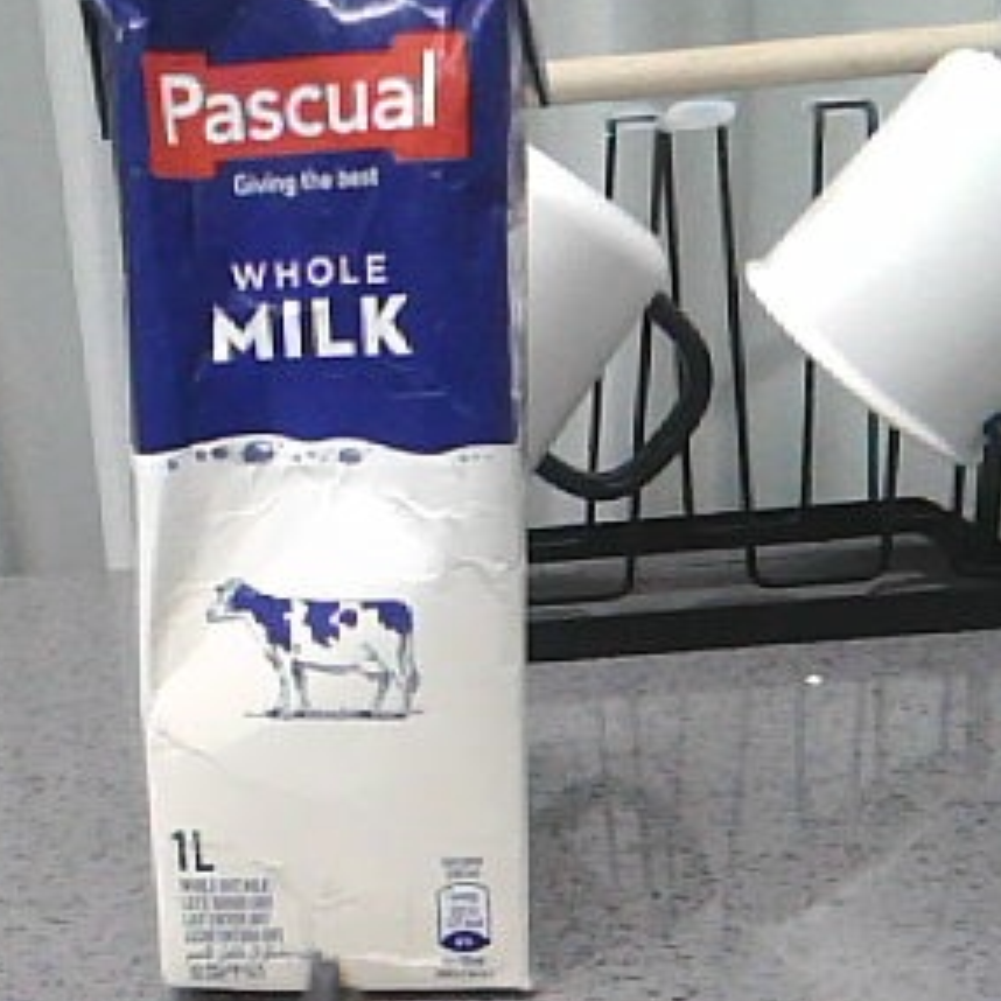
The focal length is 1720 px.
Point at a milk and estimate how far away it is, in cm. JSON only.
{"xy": [327, 516], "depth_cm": 31.4}
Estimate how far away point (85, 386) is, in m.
0.712
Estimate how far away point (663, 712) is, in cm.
50.4
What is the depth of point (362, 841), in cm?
33.4
